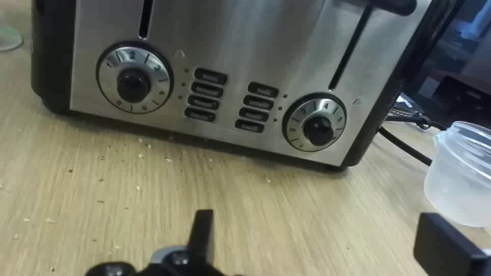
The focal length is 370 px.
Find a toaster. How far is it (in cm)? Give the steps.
Pixel: (267, 72)
Opposite edges: (32, 80), (404, 80)
Span in the image = 404 - 32 = 372 px
Actual span ≈ 27.5 cm
Depth = focal length · actual span / span in the image = 370 · 27.5 / 372 = 27.4 cm
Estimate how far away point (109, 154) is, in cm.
26.8
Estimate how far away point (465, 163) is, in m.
0.312
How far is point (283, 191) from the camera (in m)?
0.299
